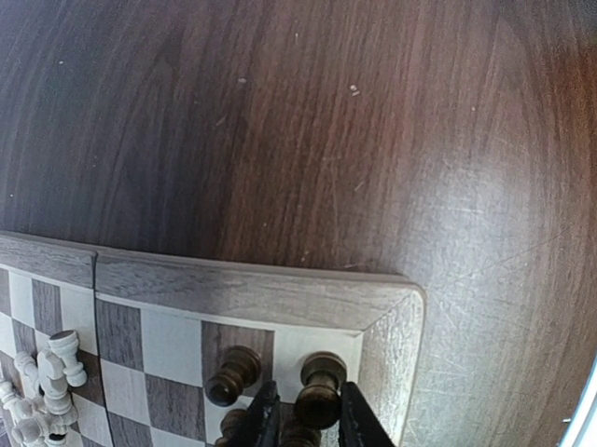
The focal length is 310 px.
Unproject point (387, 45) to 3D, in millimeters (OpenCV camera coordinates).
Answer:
(40, -93, 134)

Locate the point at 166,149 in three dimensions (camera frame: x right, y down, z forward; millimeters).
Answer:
(-72, -43, 147)

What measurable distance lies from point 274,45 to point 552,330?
0.20m

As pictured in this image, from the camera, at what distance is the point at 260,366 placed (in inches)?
4.44

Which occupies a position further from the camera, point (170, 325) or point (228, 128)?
point (228, 128)

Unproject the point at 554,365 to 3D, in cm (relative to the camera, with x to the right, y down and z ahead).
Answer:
(13.1, 7.1, 12.1)

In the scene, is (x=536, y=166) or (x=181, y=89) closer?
(x=536, y=166)

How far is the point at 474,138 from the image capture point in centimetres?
12.9

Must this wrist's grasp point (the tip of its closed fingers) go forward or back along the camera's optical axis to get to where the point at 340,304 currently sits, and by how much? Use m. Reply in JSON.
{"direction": "forward", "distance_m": 0.018}

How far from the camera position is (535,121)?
12.4 centimetres

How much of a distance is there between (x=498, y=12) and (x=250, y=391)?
0.23 metres

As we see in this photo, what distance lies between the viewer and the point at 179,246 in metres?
0.14

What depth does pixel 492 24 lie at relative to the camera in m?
0.13

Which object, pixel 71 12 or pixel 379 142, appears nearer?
pixel 379 142

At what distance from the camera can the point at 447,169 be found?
13.0cm

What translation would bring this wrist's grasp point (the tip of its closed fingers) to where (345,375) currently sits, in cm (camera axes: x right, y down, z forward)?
(1.3, 0.0, 1.5)

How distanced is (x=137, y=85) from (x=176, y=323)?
0.441 feet

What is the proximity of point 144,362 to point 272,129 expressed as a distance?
12.2 centimetres

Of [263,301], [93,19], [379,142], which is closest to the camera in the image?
[263,301]

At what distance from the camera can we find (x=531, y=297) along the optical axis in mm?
124

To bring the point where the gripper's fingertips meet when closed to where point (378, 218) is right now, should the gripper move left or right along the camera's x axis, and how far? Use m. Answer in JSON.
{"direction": "right", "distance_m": 0.030}

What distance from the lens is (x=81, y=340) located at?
0.409ft

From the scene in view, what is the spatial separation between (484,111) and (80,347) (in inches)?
9.18

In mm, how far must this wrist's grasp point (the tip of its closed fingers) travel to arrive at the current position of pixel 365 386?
28

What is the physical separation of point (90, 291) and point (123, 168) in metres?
0.07

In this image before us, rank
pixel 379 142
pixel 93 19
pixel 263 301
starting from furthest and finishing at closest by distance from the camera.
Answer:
1. pixel 93 19
2. pixel 379 142
3. pixel 263 301

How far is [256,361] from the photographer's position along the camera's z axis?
11.2 centimetres
